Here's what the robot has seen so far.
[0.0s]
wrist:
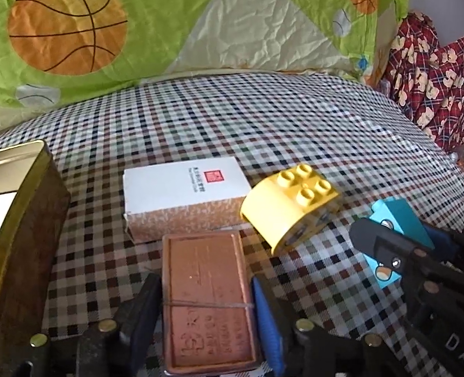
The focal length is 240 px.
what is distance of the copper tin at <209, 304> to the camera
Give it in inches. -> 3.8 inches
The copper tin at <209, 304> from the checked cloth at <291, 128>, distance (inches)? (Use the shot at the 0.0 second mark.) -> 8.4 inches
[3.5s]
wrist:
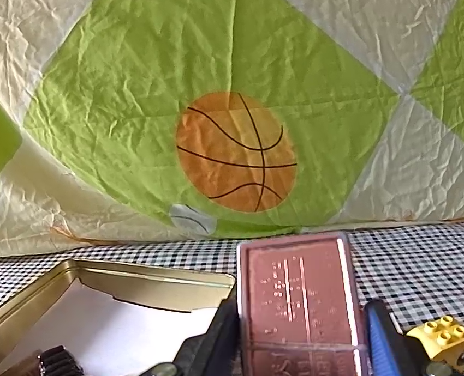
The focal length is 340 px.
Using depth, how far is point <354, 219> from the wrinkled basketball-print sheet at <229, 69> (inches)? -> 10.6 inches
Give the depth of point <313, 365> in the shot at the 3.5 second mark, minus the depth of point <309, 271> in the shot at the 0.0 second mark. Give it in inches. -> -1.6 inches
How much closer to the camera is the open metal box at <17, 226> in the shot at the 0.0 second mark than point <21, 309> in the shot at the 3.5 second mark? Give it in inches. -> 6.5 inches
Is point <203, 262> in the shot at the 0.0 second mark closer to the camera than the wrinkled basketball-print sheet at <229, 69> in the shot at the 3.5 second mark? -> Yes
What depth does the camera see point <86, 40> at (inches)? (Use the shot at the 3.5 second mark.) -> 14.8 inches
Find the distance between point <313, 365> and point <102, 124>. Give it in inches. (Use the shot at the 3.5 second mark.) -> 15.6 inches
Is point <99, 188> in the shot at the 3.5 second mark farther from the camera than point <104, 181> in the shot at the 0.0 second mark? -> Yes
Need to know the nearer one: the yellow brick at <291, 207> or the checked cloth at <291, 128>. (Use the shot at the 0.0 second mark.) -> The yellow brick
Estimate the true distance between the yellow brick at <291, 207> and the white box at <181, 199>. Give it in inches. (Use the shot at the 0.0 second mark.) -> 2.3 inches
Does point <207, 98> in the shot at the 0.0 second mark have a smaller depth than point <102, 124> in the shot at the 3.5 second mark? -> Yes
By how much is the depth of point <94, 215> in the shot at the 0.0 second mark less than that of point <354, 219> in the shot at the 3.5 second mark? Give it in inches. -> 12.2 inches
